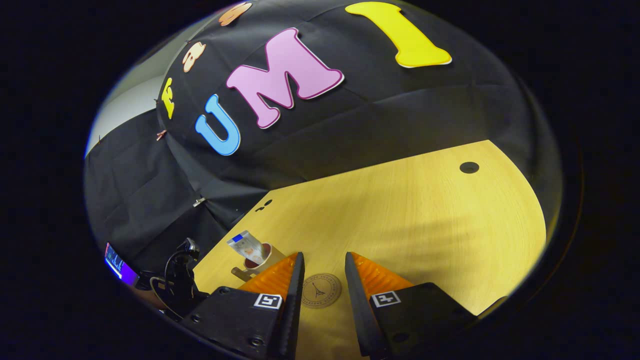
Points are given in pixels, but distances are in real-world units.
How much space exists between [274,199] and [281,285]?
78.9 centimetres

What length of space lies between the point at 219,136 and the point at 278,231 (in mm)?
614

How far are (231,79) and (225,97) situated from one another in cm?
10.0

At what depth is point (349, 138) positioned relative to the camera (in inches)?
19.42

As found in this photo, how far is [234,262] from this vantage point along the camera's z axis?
0.456m

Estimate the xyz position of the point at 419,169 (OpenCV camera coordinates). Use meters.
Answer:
(0.272, -0.048, 0.379)

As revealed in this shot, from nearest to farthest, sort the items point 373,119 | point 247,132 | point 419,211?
1. point 419,211
2. point 373,119
3. point 247,132

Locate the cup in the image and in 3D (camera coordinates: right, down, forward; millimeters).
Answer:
[262,255], at (-105, 146, 253)

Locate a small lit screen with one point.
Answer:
(117, 260)

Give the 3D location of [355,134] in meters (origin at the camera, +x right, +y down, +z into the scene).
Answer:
(0.109, -0.179, 0.474)

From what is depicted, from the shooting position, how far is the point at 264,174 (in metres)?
0.822

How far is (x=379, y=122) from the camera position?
1.362ft

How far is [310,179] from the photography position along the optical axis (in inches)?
29.10

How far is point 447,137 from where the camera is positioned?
1.142 feet

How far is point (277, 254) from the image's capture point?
28.0 centimetres

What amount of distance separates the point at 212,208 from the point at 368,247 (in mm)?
1206

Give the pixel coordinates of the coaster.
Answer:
(321,290)

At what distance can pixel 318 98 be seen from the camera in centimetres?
41.8

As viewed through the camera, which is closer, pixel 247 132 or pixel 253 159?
pixel 247 132

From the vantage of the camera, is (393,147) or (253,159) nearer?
(393,147)
